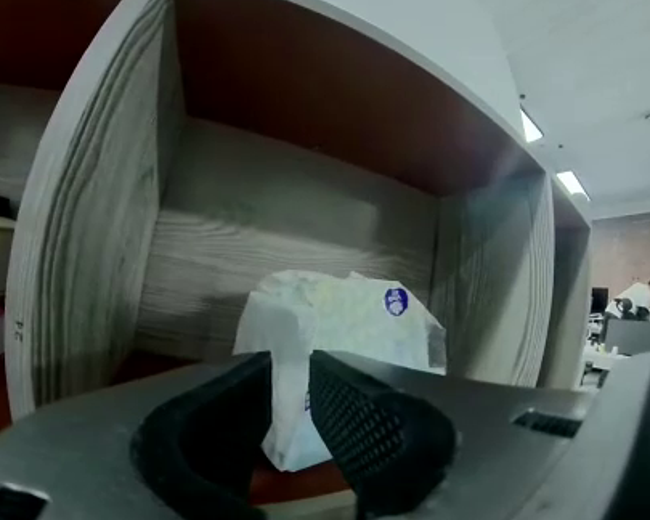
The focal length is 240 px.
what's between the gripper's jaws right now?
a crumpled white bag or wrapper
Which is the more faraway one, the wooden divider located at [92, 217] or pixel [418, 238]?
Pixel [418, 238]
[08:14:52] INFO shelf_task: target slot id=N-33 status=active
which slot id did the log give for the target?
the log gave the target slot id as N-33.
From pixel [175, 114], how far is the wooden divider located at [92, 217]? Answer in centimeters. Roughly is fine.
11 cm
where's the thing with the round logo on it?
in a shelf compartment
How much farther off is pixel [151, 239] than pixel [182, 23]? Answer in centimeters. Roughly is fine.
9 cm
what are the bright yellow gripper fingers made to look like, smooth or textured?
the fingers are actually black, not yellow, and one shows a textured surface.
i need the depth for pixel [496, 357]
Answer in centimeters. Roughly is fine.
21 cm
